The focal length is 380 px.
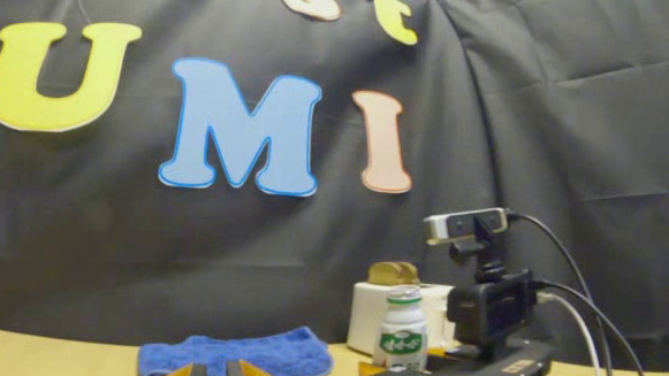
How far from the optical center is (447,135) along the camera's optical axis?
3.697ft

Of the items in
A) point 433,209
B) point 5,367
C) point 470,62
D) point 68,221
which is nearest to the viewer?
point 5,367

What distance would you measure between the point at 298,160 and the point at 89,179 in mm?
451

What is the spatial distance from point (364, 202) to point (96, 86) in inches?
26.69

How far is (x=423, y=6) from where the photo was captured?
4.354 ft

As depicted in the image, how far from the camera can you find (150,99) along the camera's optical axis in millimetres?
681

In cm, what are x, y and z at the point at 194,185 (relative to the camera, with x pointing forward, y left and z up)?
(70.0, 27.6, 0.6)

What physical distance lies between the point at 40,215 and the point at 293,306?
0.57 m

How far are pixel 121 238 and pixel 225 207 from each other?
221mm

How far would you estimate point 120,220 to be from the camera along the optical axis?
0.62 m

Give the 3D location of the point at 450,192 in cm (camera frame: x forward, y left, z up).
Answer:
(107.3, -35.2, -1.1)

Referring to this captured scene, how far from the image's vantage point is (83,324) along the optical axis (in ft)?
1.80

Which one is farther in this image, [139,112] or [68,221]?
[139,112]

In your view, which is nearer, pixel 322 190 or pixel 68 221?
pixel 68 221

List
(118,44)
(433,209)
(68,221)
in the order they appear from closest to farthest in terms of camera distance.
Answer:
(68,221), (118,44), (433,209)

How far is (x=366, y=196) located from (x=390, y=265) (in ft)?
0.80

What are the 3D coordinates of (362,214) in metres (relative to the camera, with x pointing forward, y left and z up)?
(0.899, -0.068, -0.071)

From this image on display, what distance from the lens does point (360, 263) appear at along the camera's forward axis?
0.88 m

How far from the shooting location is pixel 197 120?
2.385 ft

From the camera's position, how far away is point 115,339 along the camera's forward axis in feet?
1.89

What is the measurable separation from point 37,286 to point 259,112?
63.5cm

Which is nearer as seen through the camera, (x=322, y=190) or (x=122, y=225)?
(x=122, y=225)

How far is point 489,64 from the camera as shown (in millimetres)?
1184
